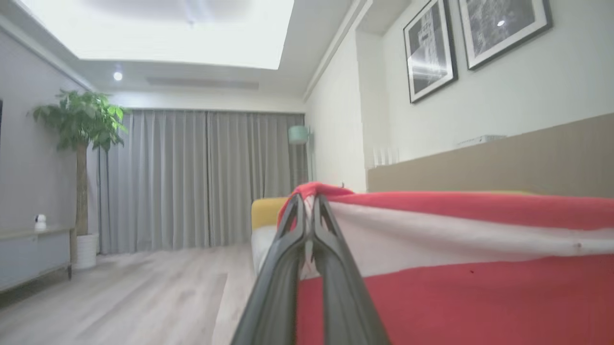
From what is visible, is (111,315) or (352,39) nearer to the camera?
(111,315)

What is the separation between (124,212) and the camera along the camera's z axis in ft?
10.545

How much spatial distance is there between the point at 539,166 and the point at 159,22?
9.819ft

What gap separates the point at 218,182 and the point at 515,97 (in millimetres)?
3430

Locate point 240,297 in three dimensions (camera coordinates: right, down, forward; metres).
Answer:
(-0.480, 0.810, 1.647)

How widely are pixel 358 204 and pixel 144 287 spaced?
239.6 cm

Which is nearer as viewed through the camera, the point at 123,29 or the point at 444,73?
the point at 444,73

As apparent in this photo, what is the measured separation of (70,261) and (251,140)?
255.8cm

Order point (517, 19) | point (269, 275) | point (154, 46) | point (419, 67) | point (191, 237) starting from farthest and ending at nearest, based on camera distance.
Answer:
point (191, 237)
point (154, 46)
point (419, 67)
point (517, 19)
point (269, 275)

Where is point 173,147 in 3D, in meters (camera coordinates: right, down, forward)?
(-1.989, -0.525, 3.435)

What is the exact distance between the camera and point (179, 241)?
131.67 inches

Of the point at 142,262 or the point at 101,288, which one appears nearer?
the point at 101,288

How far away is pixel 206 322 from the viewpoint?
132.2 cm

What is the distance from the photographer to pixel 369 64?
212.4cm

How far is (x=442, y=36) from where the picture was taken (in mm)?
1481

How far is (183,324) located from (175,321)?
0.067m

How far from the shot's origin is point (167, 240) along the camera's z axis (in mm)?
3310

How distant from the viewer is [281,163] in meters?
3.835

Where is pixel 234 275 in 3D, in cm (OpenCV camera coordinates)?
(-66.2, 83.6, 210.0)

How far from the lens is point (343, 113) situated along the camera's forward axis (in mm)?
2440

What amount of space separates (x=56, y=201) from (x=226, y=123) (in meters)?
2.215

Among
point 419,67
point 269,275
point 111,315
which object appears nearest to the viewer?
point 269,275

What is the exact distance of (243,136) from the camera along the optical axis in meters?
3.709
